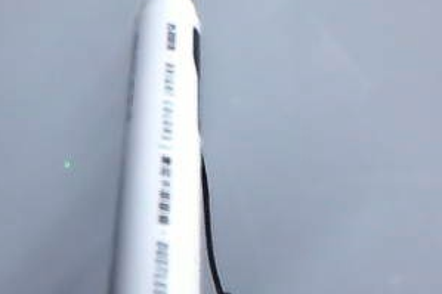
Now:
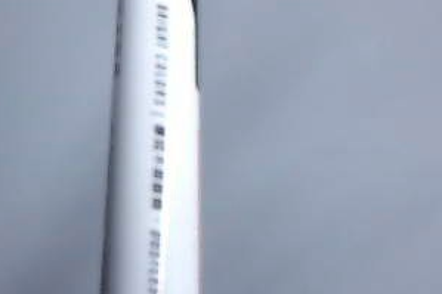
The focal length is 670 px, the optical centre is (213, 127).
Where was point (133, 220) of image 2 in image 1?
moved
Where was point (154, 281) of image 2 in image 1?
moved
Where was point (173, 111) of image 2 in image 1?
moved
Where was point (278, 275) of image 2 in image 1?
out of view
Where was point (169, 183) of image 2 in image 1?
moved
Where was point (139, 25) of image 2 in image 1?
moved
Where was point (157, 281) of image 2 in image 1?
moved
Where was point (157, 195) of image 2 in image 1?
moved
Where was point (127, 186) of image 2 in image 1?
moved
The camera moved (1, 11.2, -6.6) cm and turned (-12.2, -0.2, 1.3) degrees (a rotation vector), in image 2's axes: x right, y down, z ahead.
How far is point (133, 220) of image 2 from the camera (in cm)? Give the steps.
Same point in image 1: it moved, so can't triangulate
Estimated depth ≈ 9.3 cm
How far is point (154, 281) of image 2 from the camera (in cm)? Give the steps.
Same point in image 1: it moved, so can't triangulate
Estimated depth ≈ 9.0 cm
